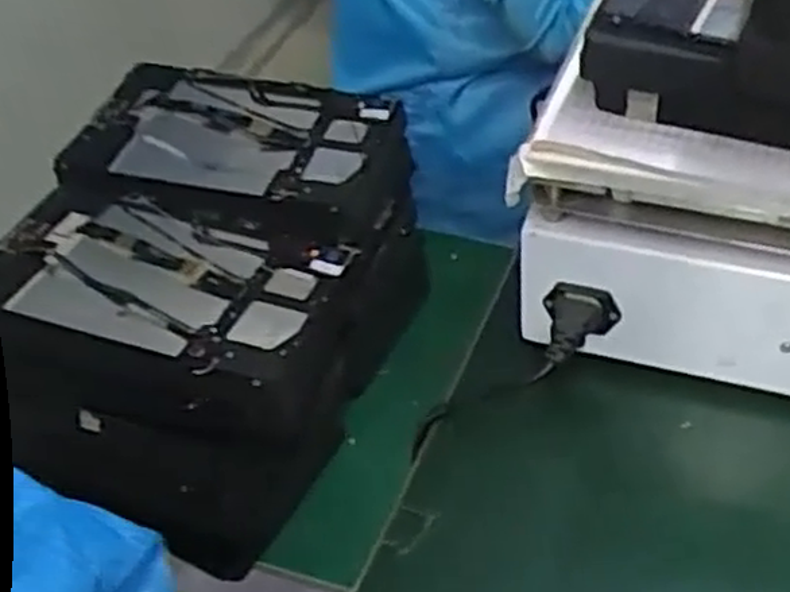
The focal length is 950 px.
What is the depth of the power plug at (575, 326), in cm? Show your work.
Edges: (531, 378), (621, 314)
Actual size ≈ 5.8 cm
Size in the image = sqrt((621 - 531)^2 + (378 - 314)^2) = 110 px
Distance from the camera = focal length * actual size / size in the image = 950 * 5.8 / 110 = 50.1 cm
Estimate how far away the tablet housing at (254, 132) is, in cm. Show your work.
Edges: (62, 149), (410, 188)
Actual size ≈ 28.8 cm
Size in the image = sqrt((410 - 62)^2 + (188 - 149)^2) = 350 px
Distance from the camera = focal length * actual size / size in the image = 950 * 28.8 / 350 = 78.2 cm
